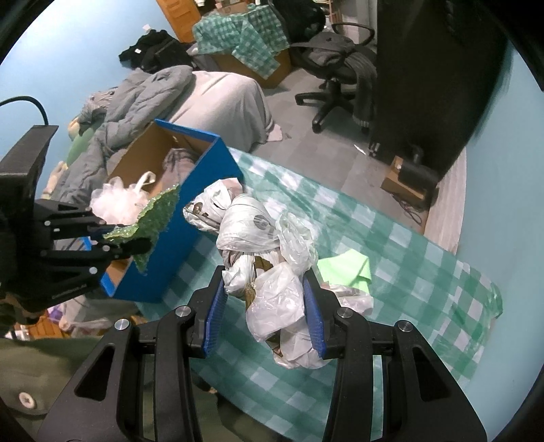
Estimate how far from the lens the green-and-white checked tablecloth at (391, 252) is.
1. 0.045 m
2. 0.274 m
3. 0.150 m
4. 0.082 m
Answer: 2
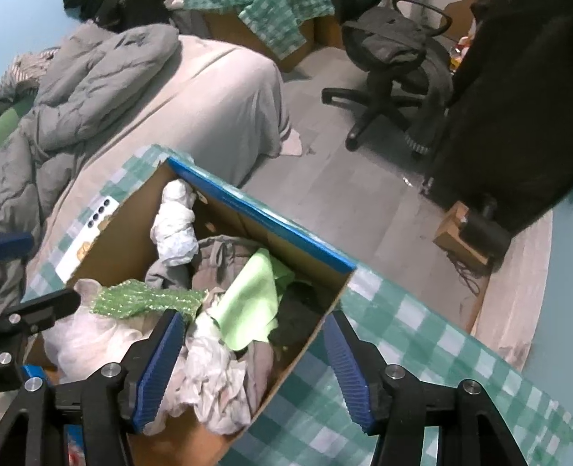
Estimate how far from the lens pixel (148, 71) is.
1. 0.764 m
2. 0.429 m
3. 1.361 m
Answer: 1
